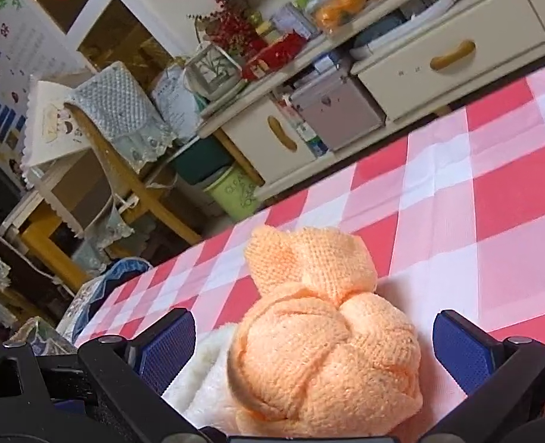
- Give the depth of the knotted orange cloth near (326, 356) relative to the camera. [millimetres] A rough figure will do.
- 112 millimeters
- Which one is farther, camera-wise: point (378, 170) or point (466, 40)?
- point (466, 40)
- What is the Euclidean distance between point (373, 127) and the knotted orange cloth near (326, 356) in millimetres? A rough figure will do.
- 1233 millimeters
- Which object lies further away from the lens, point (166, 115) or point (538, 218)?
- point (166, 115)
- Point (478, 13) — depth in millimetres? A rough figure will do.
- 963 millimeters
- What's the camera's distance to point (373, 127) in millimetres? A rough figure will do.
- 1270 millimeters
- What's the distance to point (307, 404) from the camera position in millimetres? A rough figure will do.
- 109 millimeters
